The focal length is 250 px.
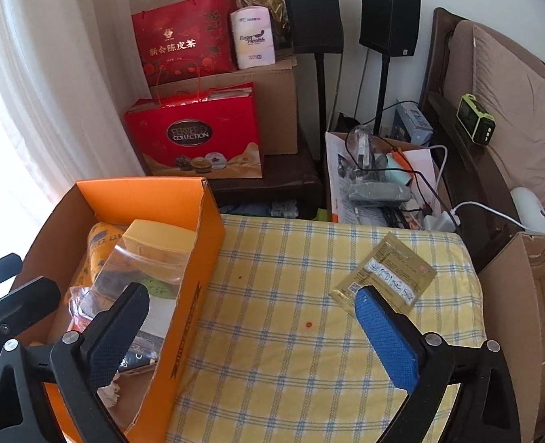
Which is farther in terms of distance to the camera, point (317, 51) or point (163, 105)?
point (317, 51)

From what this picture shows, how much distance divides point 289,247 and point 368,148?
0.434 metres

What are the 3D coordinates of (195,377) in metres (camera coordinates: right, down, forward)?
(-0.077, 0.165, 0.216)

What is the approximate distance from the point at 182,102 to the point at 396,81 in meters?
0.798

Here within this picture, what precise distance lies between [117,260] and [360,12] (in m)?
0.960

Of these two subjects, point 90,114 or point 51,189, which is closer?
point 51,189

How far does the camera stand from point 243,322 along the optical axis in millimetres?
256

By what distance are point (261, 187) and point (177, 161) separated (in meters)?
0.236

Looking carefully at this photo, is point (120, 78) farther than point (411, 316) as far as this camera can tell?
Yes

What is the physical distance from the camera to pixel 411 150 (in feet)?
2.146

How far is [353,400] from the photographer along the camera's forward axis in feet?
0.634

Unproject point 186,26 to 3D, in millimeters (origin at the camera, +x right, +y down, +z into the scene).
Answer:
(-182, -435, 405)

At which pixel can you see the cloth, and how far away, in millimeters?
(278,369), 222 millimeters

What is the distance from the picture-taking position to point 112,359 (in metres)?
0.064

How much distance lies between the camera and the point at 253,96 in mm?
501

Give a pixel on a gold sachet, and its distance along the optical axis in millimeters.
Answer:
[383, 276], 272 millimeters

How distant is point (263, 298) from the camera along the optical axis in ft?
0.894

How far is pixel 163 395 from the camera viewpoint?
160 millimetres

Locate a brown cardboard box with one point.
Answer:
[521,308]

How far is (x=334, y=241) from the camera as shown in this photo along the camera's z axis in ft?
1.023

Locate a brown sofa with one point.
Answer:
(508,85)
